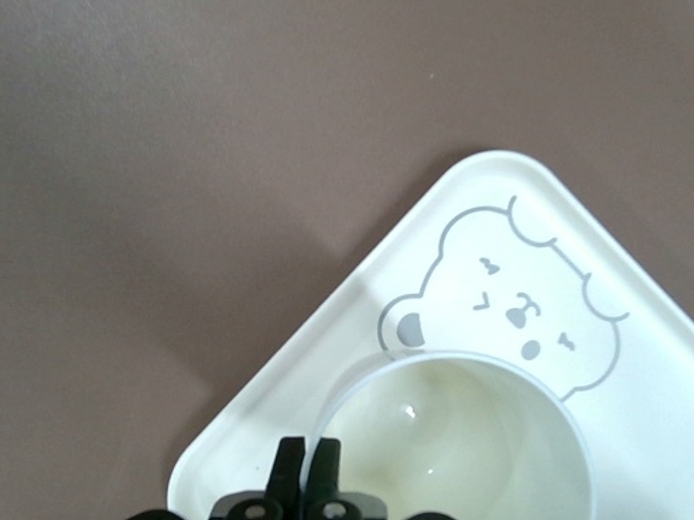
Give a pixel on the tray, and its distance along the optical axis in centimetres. <679, 404>, 25.5 cm
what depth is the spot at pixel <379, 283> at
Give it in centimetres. The z-distance from the camera to the spot at pixel <379, 283> is 23.7 cm.
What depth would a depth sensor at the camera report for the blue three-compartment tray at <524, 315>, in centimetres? I can't see the blue three-compartment tray here.
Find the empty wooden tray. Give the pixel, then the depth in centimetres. This image doesn't seem to have an empty wooden tray in it.
